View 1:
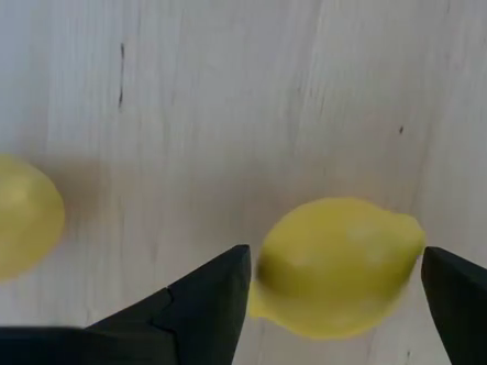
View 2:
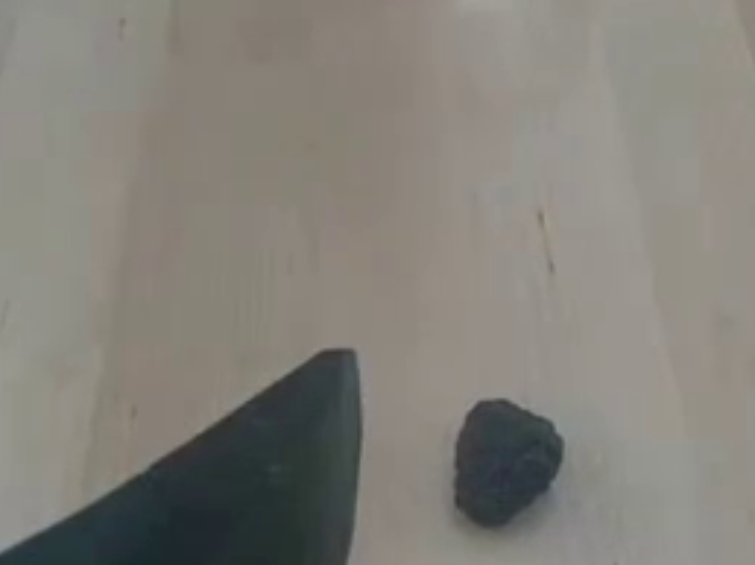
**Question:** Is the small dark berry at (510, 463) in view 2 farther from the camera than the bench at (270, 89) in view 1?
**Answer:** Yes.

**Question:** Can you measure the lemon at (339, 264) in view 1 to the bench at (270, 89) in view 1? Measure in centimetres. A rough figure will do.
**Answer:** 6

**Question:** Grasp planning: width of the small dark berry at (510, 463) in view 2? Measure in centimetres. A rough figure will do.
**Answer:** 2

